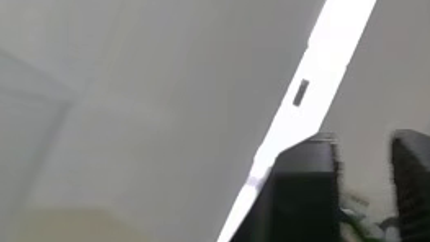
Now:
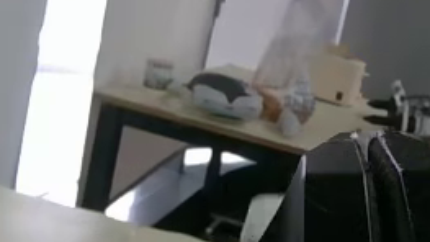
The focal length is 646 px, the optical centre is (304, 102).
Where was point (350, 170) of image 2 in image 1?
on the gripper
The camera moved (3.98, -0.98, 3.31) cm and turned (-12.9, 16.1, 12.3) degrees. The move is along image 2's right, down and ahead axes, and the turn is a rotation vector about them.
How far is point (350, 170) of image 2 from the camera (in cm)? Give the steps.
Match in image 1: it moves with the camera, so can't triangulate
Depth by eye: about 7.8 cm
